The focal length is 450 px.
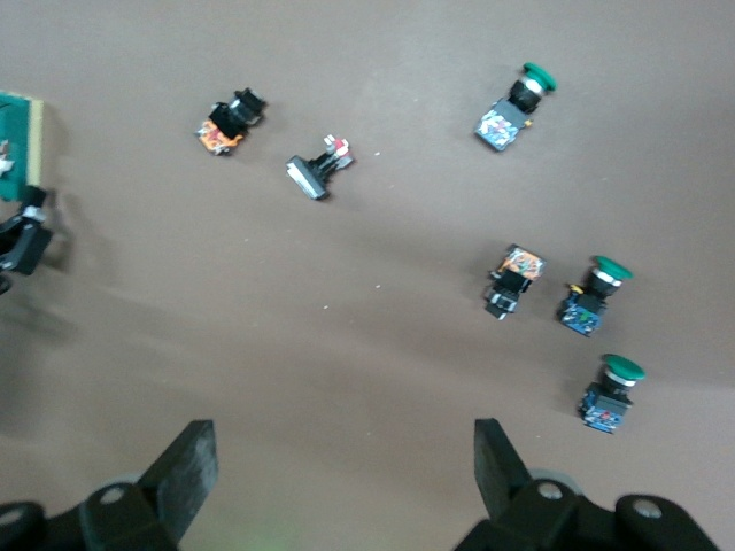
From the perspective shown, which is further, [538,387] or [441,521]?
[441,521]

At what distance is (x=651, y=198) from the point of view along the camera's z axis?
1.440 feet

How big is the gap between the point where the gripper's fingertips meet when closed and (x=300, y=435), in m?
0.443

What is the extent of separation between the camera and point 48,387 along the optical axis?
627 mm

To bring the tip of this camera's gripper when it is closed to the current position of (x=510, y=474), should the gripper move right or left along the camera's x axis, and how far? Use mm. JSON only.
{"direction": "right", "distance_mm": 47}

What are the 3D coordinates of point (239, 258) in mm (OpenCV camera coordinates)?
(-156, -22, 530)

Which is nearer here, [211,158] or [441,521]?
[211,158]

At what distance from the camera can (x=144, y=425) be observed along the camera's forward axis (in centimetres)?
61.4

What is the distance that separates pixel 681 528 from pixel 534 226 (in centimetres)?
40.3

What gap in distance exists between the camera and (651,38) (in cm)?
40.8

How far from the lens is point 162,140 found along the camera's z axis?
511mm

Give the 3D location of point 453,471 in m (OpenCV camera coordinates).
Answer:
(0.102, 0.241, 0.549)

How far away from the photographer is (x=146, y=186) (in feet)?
1.732

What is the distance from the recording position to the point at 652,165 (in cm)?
43.2

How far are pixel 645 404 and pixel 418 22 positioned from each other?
47.4 centimetres

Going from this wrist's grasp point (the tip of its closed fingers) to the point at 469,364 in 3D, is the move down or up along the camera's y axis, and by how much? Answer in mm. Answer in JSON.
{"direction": "down", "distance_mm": 41}

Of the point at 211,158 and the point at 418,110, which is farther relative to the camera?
the point at 211,158

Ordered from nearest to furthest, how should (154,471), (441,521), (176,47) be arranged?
(154,471) < (176,47) < (441,521)

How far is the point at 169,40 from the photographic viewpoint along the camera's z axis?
482mm

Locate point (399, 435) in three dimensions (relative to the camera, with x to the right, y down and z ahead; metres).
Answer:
(0.035, 0.196, 0.550)

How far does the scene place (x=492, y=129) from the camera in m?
0.425

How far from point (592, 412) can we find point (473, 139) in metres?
0.317

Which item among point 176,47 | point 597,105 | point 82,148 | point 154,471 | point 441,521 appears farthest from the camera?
point 441,521

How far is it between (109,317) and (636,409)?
65.3 centimetres

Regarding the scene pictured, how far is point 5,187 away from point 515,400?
0.653 m

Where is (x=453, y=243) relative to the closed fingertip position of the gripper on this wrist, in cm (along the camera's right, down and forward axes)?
(10.0, -9.6, 31.9)

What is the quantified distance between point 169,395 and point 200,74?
0.407 meters
